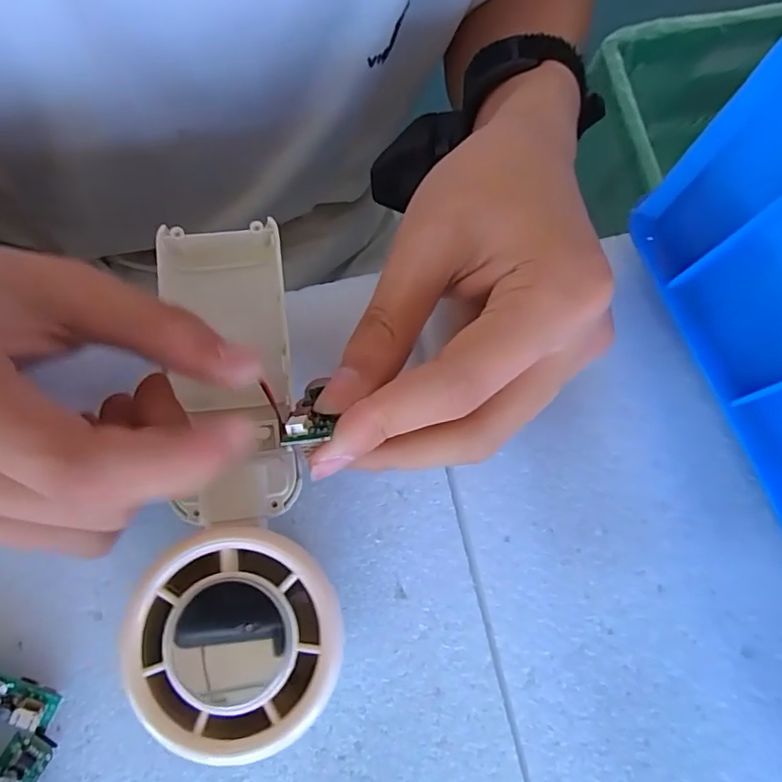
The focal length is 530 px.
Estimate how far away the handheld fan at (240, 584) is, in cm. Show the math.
Edge pixels: (233, 232), (230, 765)
Physical size ~ 16.2 cm
Apparent size = sqrt((233 - 230)**2 + (765 - 232)**2) = 533 px
Depth = focal length * physical size / apparent size = 530 * 16.2 / 533 = 16.1 cm
